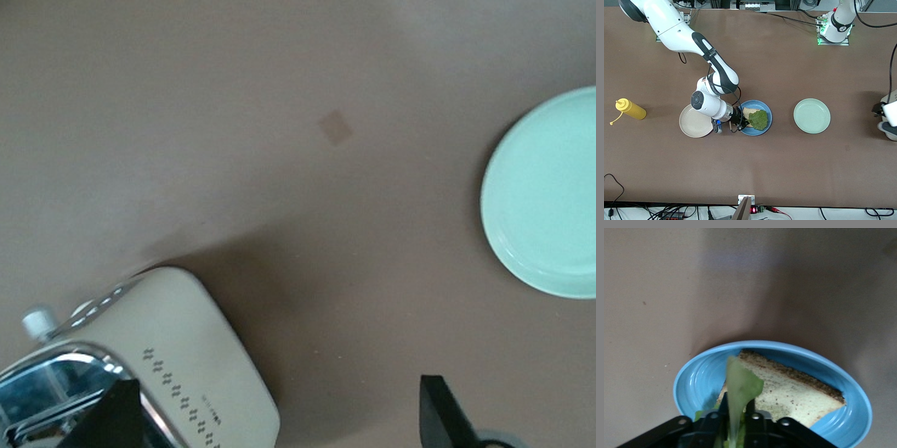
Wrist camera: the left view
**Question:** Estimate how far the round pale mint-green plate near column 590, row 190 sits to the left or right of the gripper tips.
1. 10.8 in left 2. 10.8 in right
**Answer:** 2

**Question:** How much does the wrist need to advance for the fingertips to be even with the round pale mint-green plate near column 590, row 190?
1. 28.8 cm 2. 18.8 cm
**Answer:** 1

